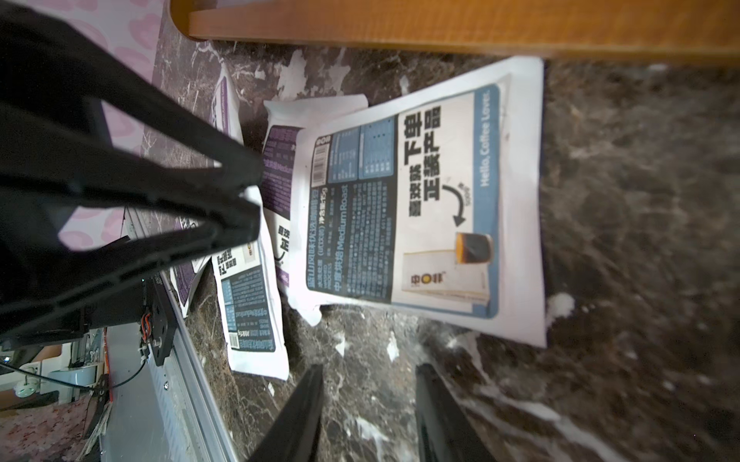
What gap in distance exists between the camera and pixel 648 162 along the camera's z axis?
2.93 inches

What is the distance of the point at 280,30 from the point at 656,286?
0.677 ft

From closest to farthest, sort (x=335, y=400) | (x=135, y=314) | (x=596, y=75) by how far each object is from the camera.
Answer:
1. (x=596, y=75)
2. (x=335, y=400)
3. (x=135, y=314)

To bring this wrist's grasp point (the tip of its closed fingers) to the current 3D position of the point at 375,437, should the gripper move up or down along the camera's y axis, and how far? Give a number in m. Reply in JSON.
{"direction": "down", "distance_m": 0.045}

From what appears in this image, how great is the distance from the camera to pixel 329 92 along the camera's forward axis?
0.163 meters

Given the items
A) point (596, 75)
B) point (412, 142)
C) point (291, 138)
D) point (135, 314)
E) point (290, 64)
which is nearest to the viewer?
point (596, 75)

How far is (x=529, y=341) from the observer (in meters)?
0.090

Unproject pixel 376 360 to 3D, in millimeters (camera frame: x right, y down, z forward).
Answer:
(4, 60, 130)

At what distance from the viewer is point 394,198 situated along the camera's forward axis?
0.120 meters

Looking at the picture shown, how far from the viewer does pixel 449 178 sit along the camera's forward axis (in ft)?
0.349

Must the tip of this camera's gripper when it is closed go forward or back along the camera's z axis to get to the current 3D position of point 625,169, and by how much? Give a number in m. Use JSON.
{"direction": "back", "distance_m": 0.018}

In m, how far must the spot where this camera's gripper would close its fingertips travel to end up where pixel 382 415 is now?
0.046

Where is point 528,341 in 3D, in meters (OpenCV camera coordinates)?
(0.056, 0.036, 0.090)

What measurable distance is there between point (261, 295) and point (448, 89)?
156mm

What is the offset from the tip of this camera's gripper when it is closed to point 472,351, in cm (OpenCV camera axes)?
(4.0, -0.7, 0.6)

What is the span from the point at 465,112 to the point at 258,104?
0.596ft

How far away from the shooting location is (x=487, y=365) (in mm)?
98

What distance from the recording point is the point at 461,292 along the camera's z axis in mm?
101

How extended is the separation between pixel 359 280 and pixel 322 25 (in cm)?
12.3

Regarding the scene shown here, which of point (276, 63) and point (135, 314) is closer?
point (276, 63)

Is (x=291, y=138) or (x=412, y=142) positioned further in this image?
(x=291, y=138)

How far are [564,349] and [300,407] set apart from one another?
0.084 meters

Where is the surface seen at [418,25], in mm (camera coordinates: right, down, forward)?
(19, -72, 97)

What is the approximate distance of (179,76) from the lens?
36.9 centimetres

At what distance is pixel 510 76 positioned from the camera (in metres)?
0.097

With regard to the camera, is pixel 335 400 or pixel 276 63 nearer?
pixel 335 400

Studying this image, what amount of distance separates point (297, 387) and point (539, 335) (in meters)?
0.081
